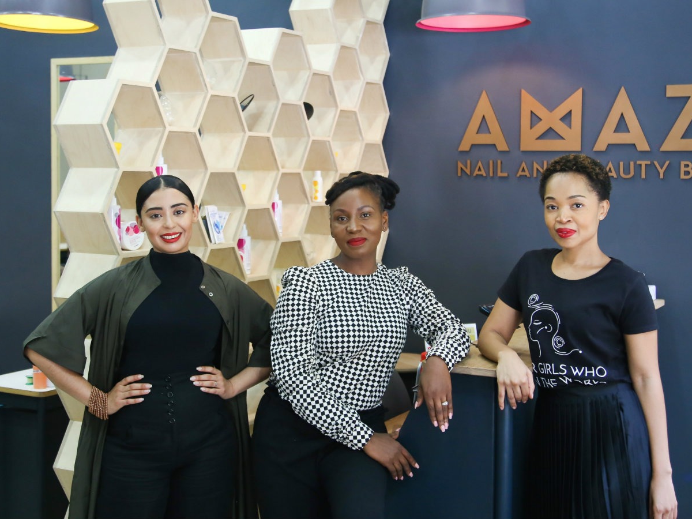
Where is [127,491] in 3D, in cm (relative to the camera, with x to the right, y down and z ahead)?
(-63, 66, 236)

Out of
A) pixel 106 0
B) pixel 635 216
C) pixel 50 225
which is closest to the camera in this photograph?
pixel 106 0

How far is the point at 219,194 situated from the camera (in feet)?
11.1

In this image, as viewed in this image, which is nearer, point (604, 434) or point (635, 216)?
point (604, 434)

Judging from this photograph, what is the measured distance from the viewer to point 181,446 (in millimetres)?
2397

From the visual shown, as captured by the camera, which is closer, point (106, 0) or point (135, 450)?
point (135, 450)

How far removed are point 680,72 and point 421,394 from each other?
7.06 feet

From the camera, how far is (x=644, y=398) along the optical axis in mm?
2346

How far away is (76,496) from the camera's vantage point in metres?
2.41

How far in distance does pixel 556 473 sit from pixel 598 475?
0.13 metres

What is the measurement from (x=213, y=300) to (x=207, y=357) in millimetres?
174

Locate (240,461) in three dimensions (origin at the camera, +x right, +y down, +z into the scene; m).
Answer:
(-0.34, 0.65, 2.64)

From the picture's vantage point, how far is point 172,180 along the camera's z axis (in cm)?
247

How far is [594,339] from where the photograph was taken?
7.70 feet

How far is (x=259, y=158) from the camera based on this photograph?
3.58 metres

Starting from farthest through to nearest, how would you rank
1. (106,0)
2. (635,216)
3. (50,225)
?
(50,225), (635,216), (106,0)

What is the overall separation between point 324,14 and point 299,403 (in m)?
2.15

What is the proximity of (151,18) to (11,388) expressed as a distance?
1.58 meters

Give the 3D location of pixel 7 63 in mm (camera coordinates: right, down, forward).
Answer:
(-2092, -1215, 5089)

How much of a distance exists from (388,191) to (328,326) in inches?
19.3

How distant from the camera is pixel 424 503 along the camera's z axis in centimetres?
269

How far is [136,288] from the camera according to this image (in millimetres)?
2440

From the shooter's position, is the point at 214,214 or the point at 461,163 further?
the point at 461,163
